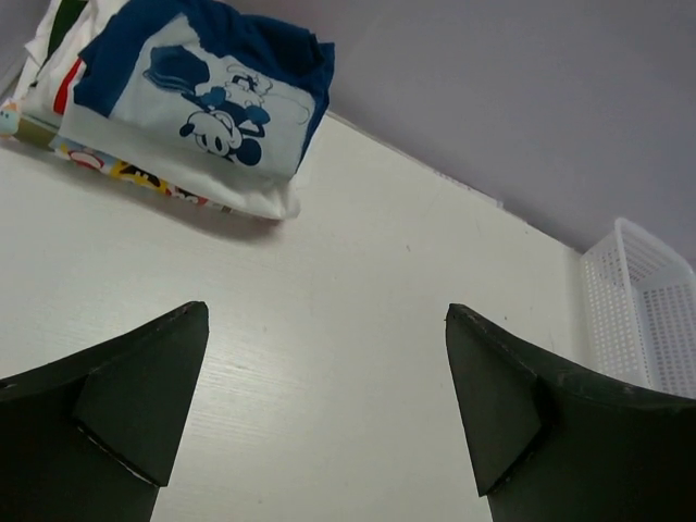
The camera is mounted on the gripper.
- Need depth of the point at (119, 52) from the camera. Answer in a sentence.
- It's about 38.4 cm away.
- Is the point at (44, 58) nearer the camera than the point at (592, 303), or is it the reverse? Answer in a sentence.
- It's the point at (44, 58).
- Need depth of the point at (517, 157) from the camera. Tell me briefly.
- 70.9 cm.
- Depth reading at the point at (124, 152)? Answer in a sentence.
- The point at (124, 152) sits about 42.4 cm away.
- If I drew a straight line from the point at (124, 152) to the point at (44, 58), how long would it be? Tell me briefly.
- Around 16.9 cm, point to point.
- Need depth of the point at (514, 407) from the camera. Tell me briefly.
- Roughly 8.9 cm from the viewpoint.
